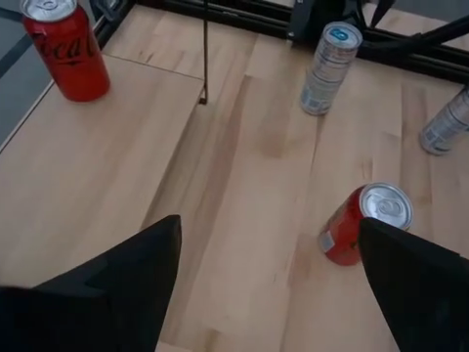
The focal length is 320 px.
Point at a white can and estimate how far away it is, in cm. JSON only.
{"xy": [341, 37], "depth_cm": 41.4}
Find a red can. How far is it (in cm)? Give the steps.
Position in the image: (59, 30)
Opposite edges: (42, 58), (92, 33)
Apparent size = √((92 - 42)² + (58 - 33)²) = 56 px
Actual size ≈ 6.4 cm
Depth = focal length × actual size / apparent size = 320 × 6.4 / 56 = 36.6 cm
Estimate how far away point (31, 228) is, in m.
0.341
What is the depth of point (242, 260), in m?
0.394
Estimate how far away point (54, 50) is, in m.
0.351
